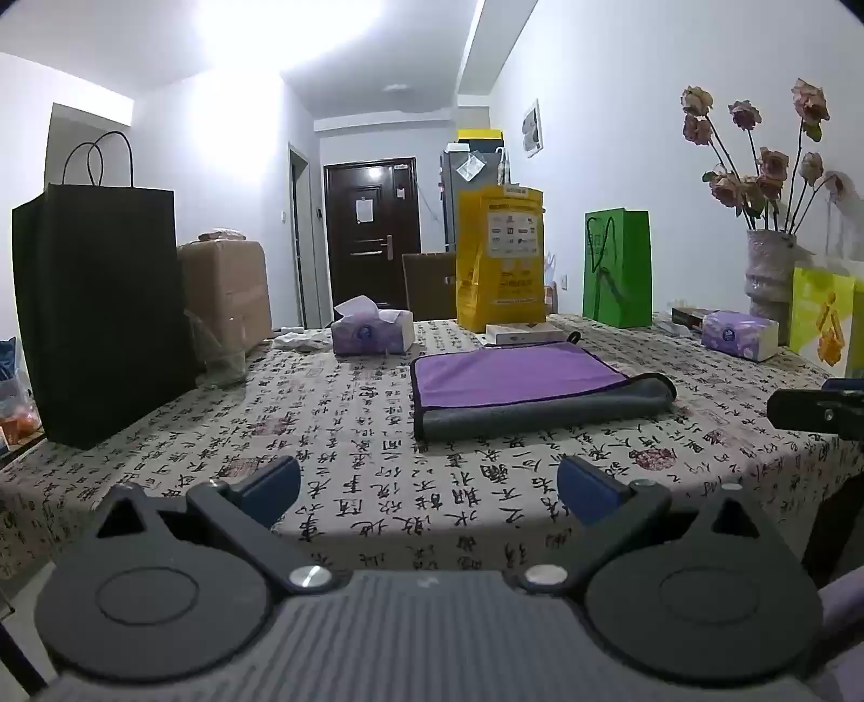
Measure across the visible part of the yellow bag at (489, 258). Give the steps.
Physical size ≈ 18.9 cm
Edges: (456, 259), (543, 257)
Apparent size = √((543 - 456)² + (259 - 257)²) = 87 px
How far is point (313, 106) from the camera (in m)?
3.71
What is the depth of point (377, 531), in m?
0.25
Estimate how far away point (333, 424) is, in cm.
42.1
